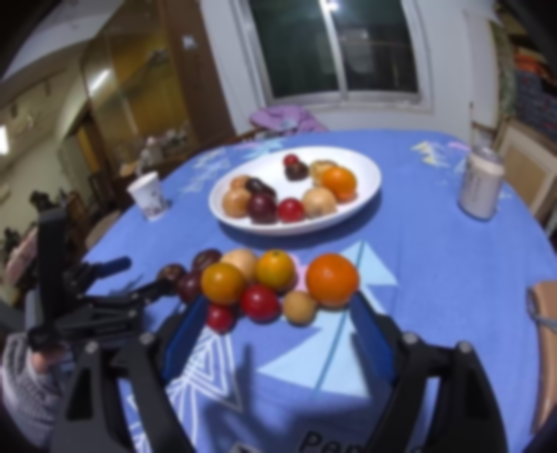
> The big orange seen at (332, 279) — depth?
15.8 centimetres.
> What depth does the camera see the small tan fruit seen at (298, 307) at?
16.2 centimetres.
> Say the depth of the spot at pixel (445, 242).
19.4 centimetres.
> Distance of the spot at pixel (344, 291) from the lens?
15.7 centimetres.
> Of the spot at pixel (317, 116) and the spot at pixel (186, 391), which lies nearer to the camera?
The spot at pixel (186, 391).
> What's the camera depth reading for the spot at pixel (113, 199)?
146.9 centimetres.
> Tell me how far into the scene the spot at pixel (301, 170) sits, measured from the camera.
34.2 centimetres.
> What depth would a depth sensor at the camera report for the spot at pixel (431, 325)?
13.6 centimetres.
